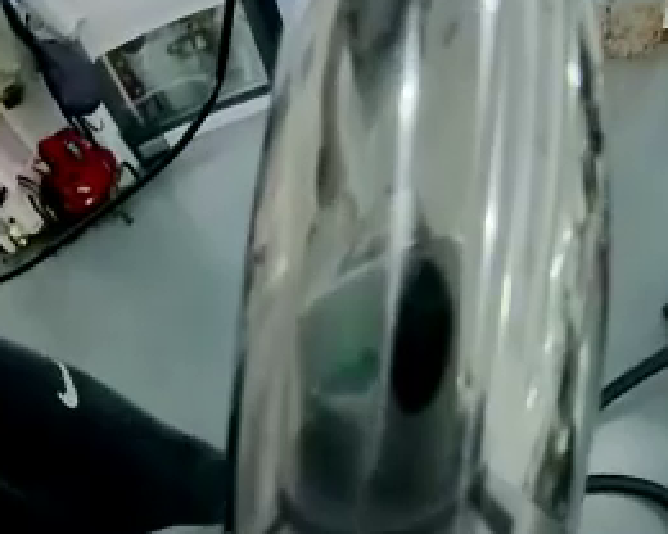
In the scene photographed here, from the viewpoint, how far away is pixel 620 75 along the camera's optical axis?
1.887m

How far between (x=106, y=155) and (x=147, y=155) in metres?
0.390

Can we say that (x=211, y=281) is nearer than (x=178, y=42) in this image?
Yes

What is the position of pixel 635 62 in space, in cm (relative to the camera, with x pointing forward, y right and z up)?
(199.8, 189.7, 139.4)

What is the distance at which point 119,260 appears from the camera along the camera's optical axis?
1.597 metres

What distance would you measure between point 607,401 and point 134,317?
4.856 ft

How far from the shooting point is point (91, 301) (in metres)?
1.458

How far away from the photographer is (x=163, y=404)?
103.4 cm

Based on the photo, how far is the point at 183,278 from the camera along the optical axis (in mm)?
1394

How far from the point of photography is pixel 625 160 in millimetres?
1340

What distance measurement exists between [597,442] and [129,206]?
216.2cm

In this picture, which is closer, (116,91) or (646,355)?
(646,355)

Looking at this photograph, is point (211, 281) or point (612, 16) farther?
point (612, 16)

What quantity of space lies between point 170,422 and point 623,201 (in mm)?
1646

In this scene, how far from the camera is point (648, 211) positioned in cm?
112.4

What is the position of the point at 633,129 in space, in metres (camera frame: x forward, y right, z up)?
(1.481, 1.351, 0.679)

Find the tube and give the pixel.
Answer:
[417,196]

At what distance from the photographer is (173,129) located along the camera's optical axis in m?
2.193
